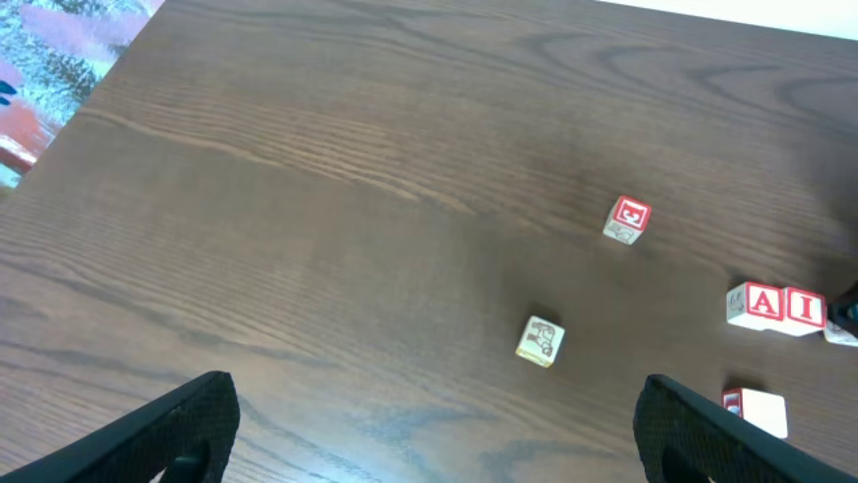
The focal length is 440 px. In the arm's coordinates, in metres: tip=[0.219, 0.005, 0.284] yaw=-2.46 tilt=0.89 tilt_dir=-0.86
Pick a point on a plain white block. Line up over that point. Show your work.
Plain white block: pixel (758, 407)
Going straight down, the gripper lands at: (442, 430)
Offset right in the picture: about 0.244 m
Offset up in the picture: about 0.015 m
Picture right, in the arm's axes = (cos(yaw), sin(yaw)) = (cos(-2.46), sin(-2.46)) = (-0.777, -0.630)
Picture up, in the arm's axes = (-sin(yaw), cos(yaw)) = (0.630, -0.777)
Move = offset right * picture right + offset up * picture up = 0.244 * (-0.777, -0.630) + 0.015 * (0.630, -0.777) = (-0.180, -0.165) m
New position = tip + move = (0.219, 0.005) + (-0.180, -0.165) = (0.039, -0.160) m
Length of the move = sqrt((-0.180)^2 + (-0.165)^2) = 0.244 m
Lined up before moving (within 0.02 m)? 0.244 >= 0.02, so no
